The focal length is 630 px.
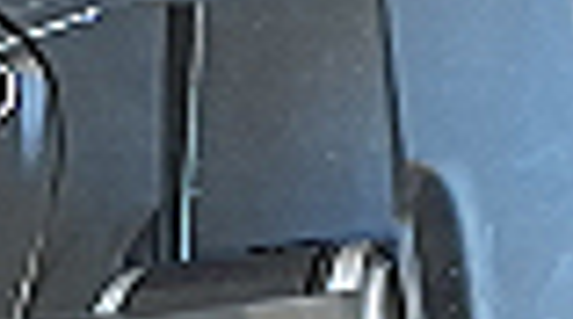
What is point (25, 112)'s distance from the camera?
0.58 meters

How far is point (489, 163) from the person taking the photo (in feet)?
1.33

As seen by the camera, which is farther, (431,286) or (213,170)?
(213,170)

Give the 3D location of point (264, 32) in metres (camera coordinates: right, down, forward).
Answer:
(-0.018, -0.106, 0.537)

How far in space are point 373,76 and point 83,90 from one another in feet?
0.83

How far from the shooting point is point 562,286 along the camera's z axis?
1.213ft

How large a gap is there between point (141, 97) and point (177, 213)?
104 mm

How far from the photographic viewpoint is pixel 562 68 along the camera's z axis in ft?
1.32

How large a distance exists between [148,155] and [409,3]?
237 millimetres

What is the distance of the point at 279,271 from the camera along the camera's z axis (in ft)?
1.20

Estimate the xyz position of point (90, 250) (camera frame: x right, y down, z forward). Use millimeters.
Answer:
(-160, 75, 520)

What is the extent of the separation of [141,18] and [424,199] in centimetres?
29.5

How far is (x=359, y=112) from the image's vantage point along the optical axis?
0.48 metres

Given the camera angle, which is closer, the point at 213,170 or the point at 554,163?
the point at 554,163

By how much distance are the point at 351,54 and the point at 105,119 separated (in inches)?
8.48

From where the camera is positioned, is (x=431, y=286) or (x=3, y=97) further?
(x=3, y=97)

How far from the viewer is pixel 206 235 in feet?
1.65

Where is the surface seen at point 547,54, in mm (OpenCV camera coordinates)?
(170, -68, 409)

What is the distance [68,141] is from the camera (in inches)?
21.80

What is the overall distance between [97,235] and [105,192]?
0.04 meters

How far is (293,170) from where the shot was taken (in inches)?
19.40
